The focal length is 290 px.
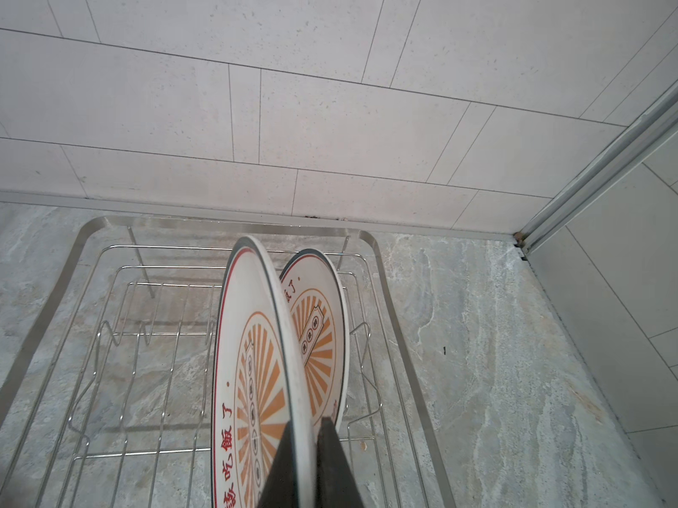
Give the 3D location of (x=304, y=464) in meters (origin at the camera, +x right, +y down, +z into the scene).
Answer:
(-0.009, 0.048, 0.065)

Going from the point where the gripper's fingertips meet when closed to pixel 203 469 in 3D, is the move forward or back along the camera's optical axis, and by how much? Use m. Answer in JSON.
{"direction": "forward", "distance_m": 0.161}

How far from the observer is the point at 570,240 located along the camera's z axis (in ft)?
1.83

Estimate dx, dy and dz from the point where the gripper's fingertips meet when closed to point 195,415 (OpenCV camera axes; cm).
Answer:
(-13.9, 10.3, 18.6)

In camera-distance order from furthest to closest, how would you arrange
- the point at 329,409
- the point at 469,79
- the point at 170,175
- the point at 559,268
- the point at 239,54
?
the point at 559,268
the point at 170,175
the point at 469,79
the point at 239,54
the point at 329,409

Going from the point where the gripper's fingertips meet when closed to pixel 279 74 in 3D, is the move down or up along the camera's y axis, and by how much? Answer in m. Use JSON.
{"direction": "up", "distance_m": 0.257}

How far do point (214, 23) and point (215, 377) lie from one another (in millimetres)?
334

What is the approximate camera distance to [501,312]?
47.1 centimetres

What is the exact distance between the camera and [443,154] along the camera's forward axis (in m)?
0.47

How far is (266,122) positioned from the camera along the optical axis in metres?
0.39

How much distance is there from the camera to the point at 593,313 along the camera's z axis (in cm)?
51.3

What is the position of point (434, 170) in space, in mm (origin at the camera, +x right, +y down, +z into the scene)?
(146, -121, 487)

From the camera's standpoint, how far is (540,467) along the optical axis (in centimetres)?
34.5

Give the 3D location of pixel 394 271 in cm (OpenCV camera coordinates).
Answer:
(8.3, 2.9, 46.3)

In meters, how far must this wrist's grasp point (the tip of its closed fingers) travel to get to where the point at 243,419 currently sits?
0.09

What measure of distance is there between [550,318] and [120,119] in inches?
26.70

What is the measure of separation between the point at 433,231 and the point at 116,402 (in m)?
0.52

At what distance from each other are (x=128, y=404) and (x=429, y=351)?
0.36 m

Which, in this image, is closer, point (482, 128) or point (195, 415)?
point (195, 415)

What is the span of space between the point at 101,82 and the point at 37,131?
12.7 cm

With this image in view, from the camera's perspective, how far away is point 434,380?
1.224ft

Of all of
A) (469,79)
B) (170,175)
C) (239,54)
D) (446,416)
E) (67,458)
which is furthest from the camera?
(170,175)

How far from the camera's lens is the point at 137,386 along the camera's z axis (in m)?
0.28

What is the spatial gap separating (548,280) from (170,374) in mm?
648

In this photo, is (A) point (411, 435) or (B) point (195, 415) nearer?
(B) point (195, 415)

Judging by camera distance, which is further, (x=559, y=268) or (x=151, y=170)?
(x=559, y=268)

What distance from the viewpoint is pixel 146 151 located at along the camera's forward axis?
0.39 metres
